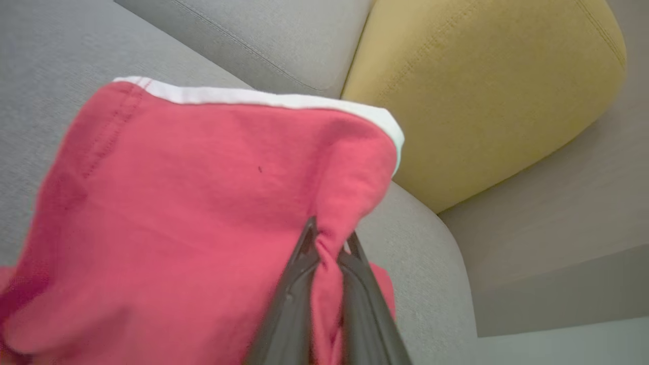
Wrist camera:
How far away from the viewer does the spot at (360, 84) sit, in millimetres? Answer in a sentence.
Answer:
The range from the camera to the spot at (360, 84) is 464 millimetres.
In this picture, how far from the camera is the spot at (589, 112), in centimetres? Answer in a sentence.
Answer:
Measured from the camera, the spot at (589, 112) is 34.2 centimetres away.
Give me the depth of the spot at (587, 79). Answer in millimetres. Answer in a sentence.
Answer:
From the viewpoint of this photo, the spot at (587, 79) is 314 millimetres away.
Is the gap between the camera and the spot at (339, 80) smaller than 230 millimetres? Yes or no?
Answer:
no
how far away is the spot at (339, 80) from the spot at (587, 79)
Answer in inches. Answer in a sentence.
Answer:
Measured in 3D, the distance from the spot at (587, 79) to the spot at (339, 80) is 16.9 inches.
